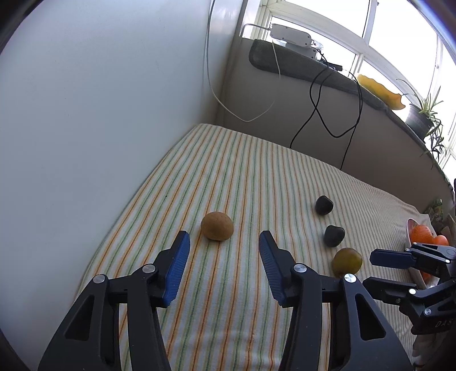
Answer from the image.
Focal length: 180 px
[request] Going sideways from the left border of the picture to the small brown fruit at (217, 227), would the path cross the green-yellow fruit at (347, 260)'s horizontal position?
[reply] no
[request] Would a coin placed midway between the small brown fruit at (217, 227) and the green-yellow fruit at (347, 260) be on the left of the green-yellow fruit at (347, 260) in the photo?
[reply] yes
